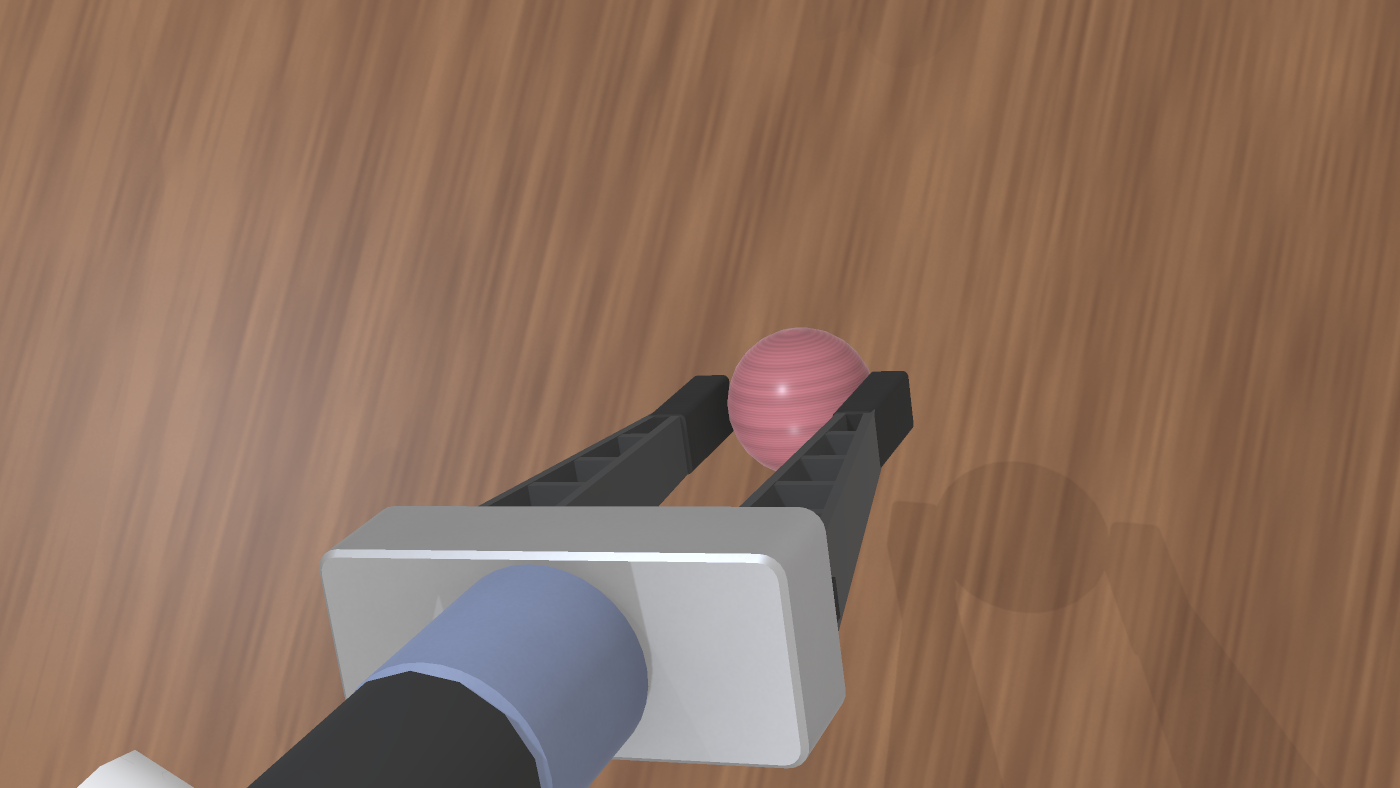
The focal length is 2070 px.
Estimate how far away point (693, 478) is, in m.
0.633
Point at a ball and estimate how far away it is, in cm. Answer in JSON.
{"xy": [790, 390], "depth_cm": 50.4}
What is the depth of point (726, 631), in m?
0.373
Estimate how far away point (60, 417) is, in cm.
63.9
